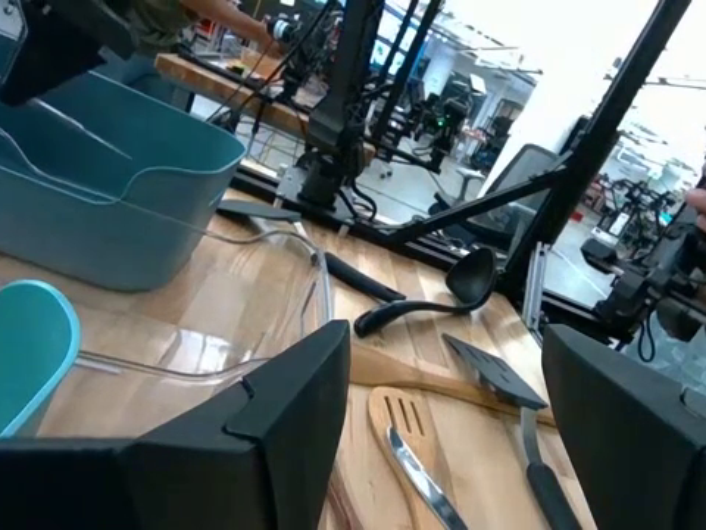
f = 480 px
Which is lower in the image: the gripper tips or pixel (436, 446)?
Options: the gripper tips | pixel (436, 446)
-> pixel (436, 446)
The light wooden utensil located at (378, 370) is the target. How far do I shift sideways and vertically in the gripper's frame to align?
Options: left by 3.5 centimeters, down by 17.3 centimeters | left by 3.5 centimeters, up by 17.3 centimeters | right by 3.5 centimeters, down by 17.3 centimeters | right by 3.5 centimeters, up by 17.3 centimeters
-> left by 3.5 centimeters, down by 17.3 centimeters
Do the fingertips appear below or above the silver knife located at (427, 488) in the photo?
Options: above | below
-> above
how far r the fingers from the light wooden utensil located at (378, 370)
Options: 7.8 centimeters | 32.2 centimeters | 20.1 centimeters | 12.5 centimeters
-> 32.2 centimeters
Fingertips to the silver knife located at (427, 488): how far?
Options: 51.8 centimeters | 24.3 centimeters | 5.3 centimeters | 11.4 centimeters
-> 24.3 centimeters
